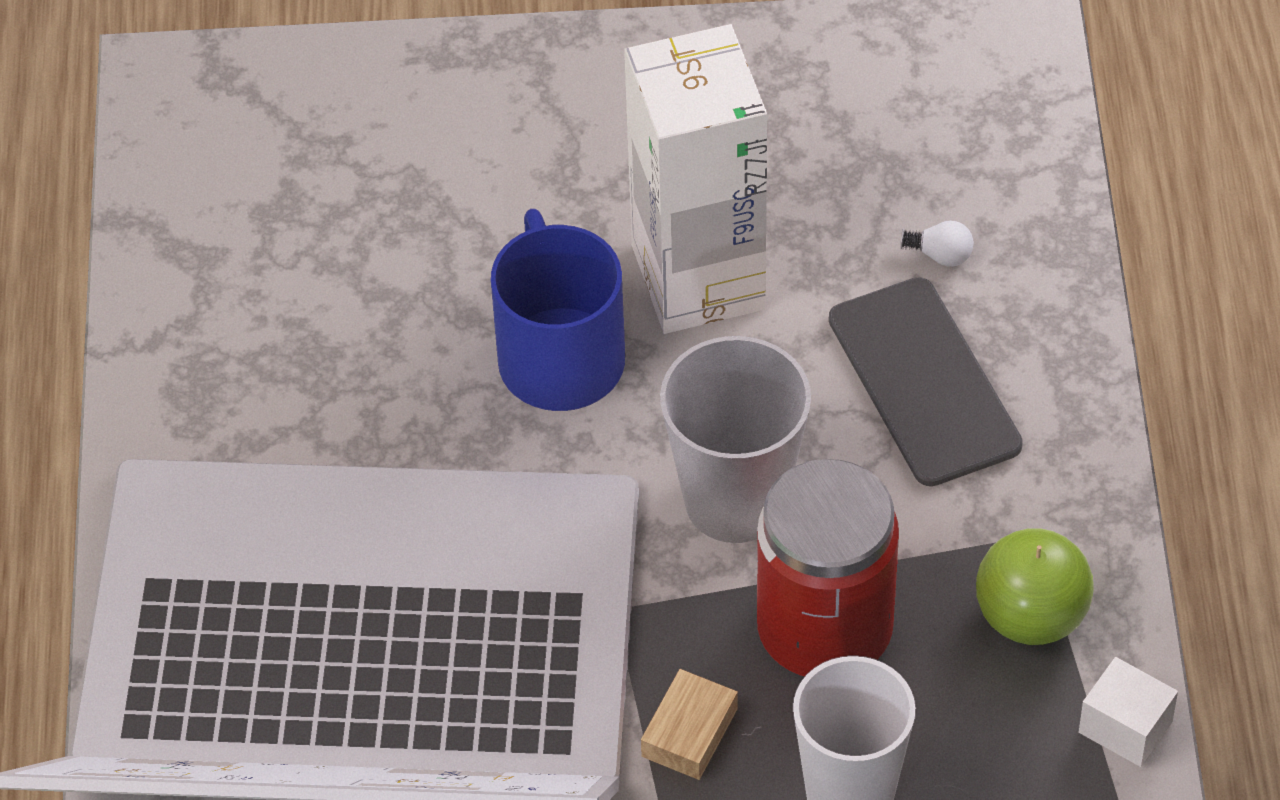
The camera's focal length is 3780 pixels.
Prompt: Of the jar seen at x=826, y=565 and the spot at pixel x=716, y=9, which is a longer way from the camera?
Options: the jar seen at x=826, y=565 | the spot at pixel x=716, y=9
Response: the spot at pixel x=716, y=9

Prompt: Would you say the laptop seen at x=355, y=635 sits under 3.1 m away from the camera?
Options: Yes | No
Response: Yes

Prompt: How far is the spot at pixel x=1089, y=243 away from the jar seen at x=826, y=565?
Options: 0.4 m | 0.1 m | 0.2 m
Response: 0.4 m

